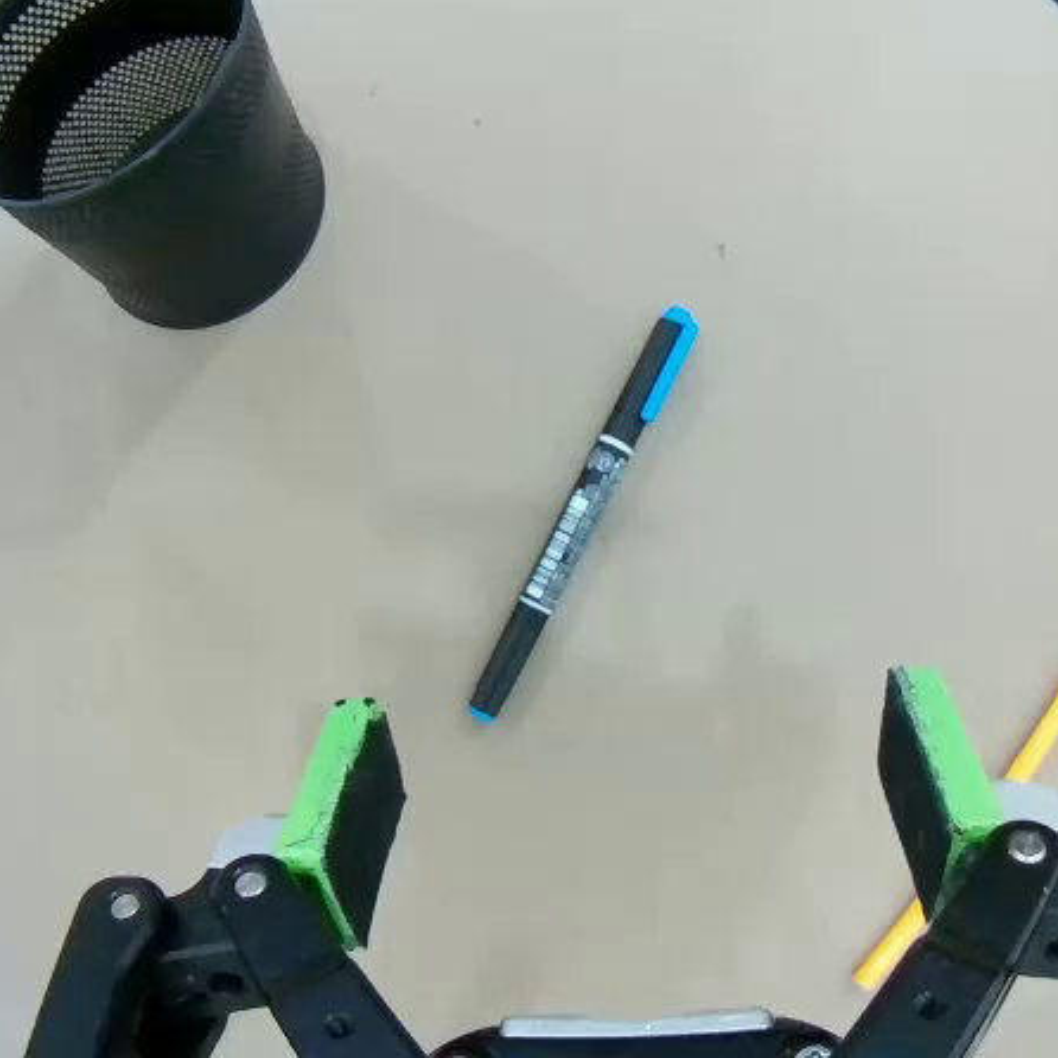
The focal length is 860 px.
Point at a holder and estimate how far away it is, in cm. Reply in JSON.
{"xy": [134, 119], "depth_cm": 21.6}
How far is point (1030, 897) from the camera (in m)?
0.079
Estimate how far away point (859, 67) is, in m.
0.278
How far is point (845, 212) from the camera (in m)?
0.271
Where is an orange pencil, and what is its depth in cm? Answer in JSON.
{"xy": [1028, 750], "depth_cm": 26.0}
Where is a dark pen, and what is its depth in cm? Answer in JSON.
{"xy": [582, 515], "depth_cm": 24.1}
